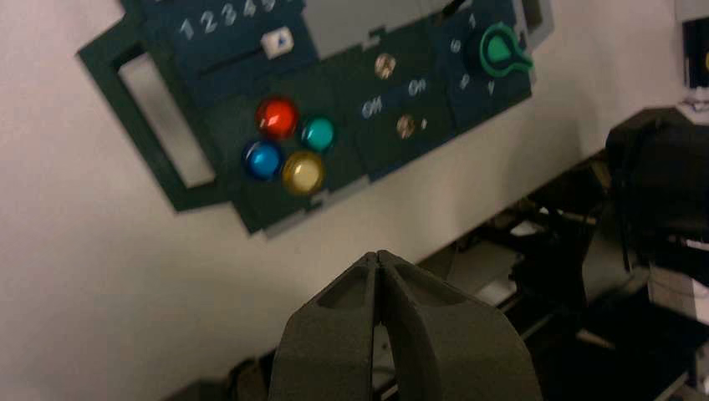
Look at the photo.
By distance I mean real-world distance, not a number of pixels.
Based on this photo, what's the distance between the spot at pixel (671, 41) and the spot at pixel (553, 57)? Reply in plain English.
It comes to 25.8 centimeters.
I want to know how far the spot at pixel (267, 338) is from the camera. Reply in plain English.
About 40.4 centimeters.
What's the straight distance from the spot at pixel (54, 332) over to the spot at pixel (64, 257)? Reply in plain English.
Best guess: 6.9 centimeters.
